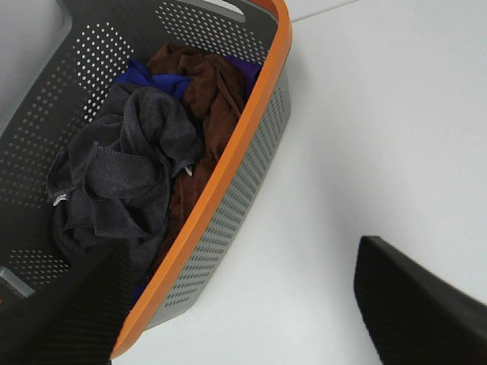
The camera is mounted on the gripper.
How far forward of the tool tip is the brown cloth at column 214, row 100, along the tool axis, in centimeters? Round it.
37cm.

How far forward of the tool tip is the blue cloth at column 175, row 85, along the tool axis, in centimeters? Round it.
39cm.

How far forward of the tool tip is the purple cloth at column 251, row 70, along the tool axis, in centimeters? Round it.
39cm.

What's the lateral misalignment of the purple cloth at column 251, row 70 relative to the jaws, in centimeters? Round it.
Right: 2cm.

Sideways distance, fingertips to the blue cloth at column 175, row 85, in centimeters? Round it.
Left: 8cm.

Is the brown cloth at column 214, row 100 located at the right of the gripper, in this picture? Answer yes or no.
No.

